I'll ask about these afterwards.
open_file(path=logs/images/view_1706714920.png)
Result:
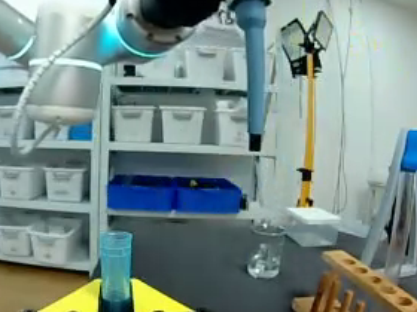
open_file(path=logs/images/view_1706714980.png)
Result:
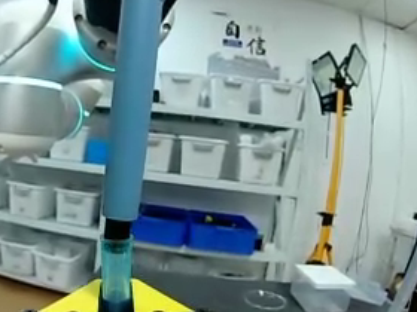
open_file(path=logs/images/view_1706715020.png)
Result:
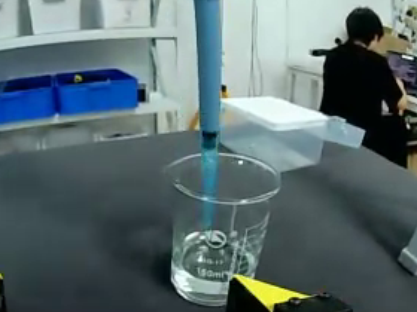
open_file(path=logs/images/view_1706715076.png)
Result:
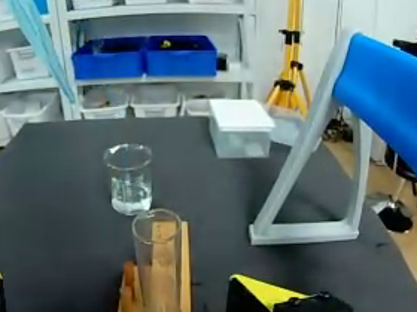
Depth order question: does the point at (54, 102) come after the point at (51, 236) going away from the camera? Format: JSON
{"estimate": true}
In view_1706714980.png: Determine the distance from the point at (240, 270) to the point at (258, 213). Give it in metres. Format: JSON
{"estimate_m": 0.46}
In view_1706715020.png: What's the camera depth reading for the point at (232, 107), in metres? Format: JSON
{"estimate_m": 0.43}
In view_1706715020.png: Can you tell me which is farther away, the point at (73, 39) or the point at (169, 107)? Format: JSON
{"estimate": "point at (169, 107)"}
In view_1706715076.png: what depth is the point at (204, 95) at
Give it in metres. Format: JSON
{"estimate_m": 2.33}
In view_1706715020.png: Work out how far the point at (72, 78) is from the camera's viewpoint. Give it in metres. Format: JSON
{"estimate_m": 1.75}
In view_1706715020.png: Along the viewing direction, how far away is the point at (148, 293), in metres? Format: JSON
{"estimate_m": 0.19}
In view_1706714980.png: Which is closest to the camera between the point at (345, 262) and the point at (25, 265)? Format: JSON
{"estimate": "point at (25, 265)"}
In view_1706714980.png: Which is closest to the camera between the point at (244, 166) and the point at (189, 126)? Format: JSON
{"estimate": "point at (244, 166)"}
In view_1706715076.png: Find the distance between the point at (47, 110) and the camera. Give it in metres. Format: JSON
{"estimate_m": 1.87}
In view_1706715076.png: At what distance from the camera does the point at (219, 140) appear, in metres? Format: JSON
{"estimate_m": 0.57}
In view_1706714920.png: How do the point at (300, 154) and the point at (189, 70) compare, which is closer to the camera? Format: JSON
{"estimate": "point at (189, 70)"}
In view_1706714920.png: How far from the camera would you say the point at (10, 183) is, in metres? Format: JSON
{"estimate_m": 1.81}
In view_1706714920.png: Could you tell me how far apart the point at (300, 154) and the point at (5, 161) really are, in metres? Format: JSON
{"estimate_m": 2.50}
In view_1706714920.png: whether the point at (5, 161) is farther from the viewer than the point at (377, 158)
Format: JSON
{"estimate": false}
